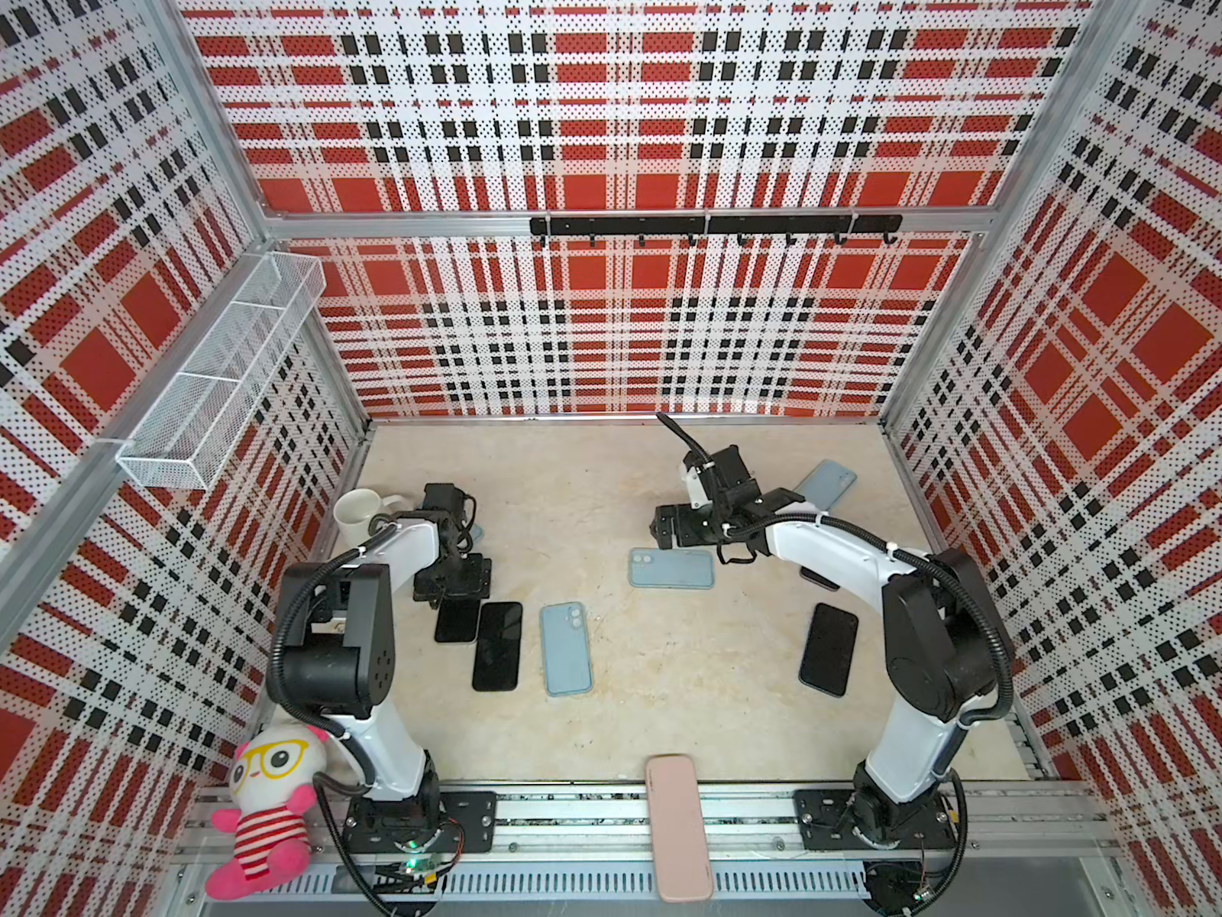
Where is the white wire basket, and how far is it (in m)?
(180, 440), 0.695 m
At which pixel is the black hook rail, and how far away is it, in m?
(837, 226), 0.899 m
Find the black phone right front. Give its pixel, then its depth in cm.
(820, 660), 90.4 cm
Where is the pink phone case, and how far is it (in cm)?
(678, 834), 72.4 cm
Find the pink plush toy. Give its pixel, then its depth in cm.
(267, 824), 69.6 cm
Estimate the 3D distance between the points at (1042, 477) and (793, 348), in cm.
48.9
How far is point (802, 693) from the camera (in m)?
0.860
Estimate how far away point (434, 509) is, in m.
0.800
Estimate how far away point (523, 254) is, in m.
0.978
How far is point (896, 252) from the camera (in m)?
0.974
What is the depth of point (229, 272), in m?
0.845
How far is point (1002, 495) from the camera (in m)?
0.933
